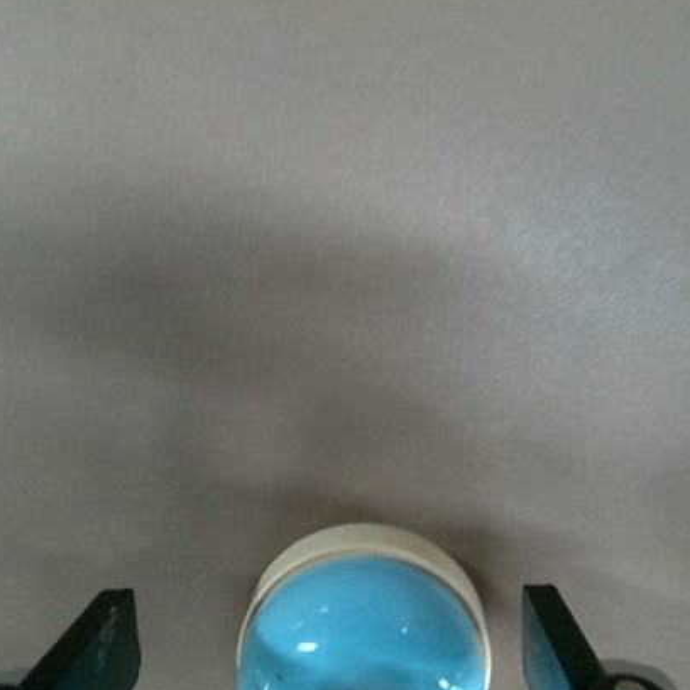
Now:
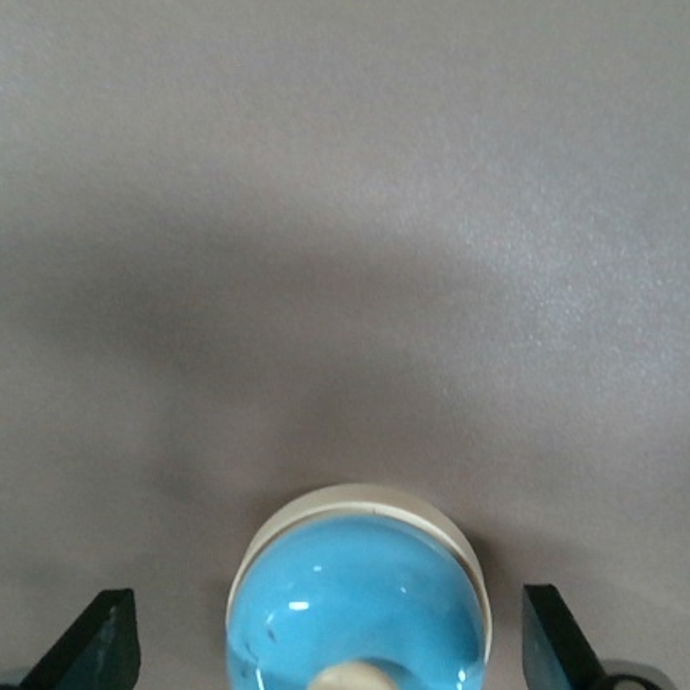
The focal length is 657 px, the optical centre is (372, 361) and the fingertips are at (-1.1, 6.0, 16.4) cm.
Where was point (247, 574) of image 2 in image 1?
[259, 611]
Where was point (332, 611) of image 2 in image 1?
[338, 653]
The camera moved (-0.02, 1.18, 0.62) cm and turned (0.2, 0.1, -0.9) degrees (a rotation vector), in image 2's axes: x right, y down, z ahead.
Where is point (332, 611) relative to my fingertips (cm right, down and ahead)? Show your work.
Match in image 1: (338, 653)
Lens distortion: small
Corrected for the turn = (338, 653) rotated by (-0.2, -0.1, 0.9) degrees = (332, 655)
Parallax in y = 655 − 611 = 44 px
Pixels from centre = 655 − 361 = 294 px
Depth = (focal length × move down − pixels from centre × move ahead) / parallax = (657 × 1.18 − 294 × 0.62) / 44 = (775.26 − 182.28) / 44 = 592.98 / 44 = 13.5 cm
Right of the camera = (x − centre x) × depth / focal length = (332 − 372) × 13.5 / 657 = -0.8 cm
Down from the camera = (y − centre y) × depth / focal length = (611 − 361) × 13.5 / 657 = 5.1 cm
From the fingertips = (right, down, depth) − fingertips = (-0.8, 5.1, 13.5) − (-1.1, 6.0, 16.4) = (0.3, -0.9, -2.9) cm
Would closing now pinch that exact spot? maybe
